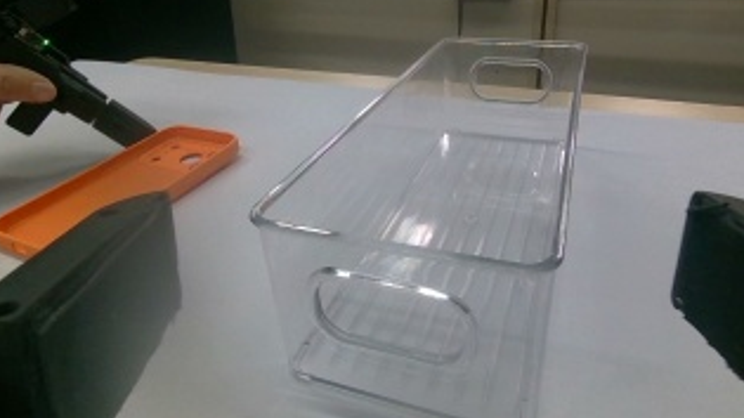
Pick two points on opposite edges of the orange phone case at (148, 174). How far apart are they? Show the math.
Actual size ≈ 16.0 cm
Endpoints: (7, 250), (228, 132)
Apparent size = √((228 - 7)² + (250 - 132)²) = 251 px
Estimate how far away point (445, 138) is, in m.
0.389
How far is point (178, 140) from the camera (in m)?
0.402
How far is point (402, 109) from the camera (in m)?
0.300
